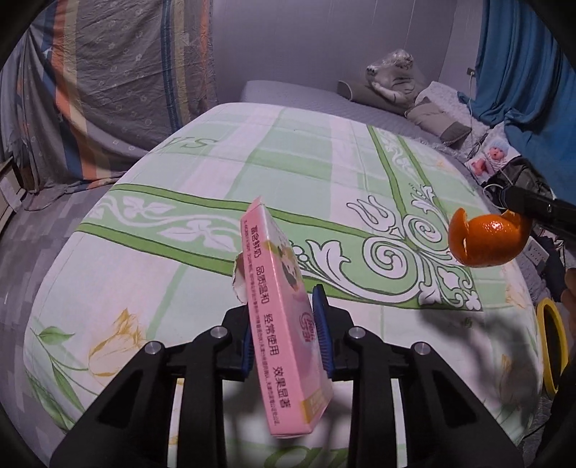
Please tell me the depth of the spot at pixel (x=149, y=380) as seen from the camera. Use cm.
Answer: 4.9 centimeters
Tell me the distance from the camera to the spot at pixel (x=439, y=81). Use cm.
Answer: 152.7 centimeters
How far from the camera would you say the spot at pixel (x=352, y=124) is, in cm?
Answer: 50.0 centimeters
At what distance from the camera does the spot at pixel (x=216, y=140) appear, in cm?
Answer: 34.8 centimeters
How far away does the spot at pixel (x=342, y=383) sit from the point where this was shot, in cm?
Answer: 12.3 centimeters
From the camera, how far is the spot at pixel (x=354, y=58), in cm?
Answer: 140.6 centimeters
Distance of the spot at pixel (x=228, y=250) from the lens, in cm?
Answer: 19.6 centimeters
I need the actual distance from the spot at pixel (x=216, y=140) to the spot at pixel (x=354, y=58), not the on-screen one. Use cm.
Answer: 185.2 centimeters
